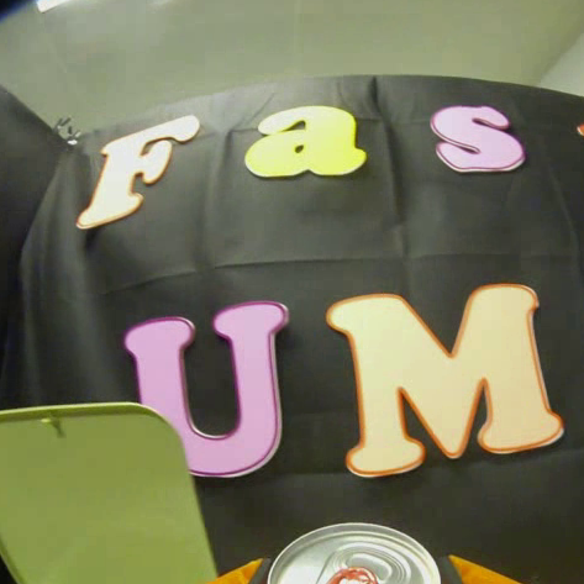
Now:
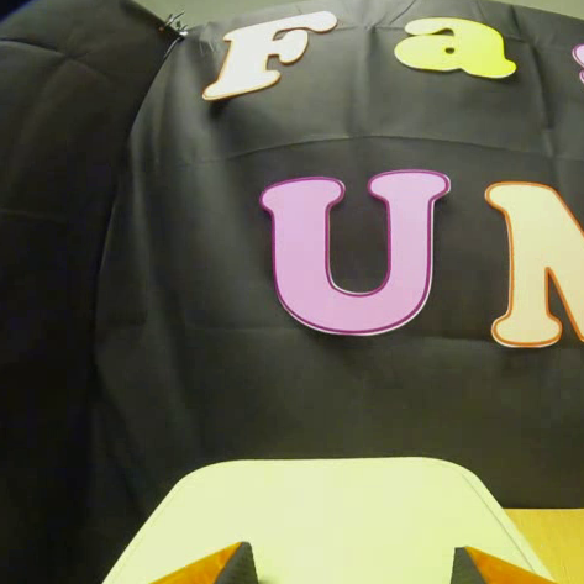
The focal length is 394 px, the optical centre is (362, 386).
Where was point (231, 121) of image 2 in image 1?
[100, 254]
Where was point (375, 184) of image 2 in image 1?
[219, 322]
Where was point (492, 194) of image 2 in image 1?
[334, 316]
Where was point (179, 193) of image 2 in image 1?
[60, 333]
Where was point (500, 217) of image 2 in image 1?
[345, 341]
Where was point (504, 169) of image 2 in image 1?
[349, 283]
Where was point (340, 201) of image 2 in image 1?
[190, 342]
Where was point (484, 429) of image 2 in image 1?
hidden
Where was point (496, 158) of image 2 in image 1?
[341, 271]
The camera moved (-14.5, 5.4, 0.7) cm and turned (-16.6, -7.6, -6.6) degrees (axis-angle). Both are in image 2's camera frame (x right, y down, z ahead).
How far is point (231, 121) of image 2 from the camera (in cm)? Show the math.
Match in image 1: (100, 254)
Lens distortion: too large to triangulate
Estimated depth ≈ 54.6 cm
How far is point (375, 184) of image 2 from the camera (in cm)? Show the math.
Match in image 1: (219, 322)
Lens distortion: too large to triangulate
Estimated depth ≈ 54.2 cm
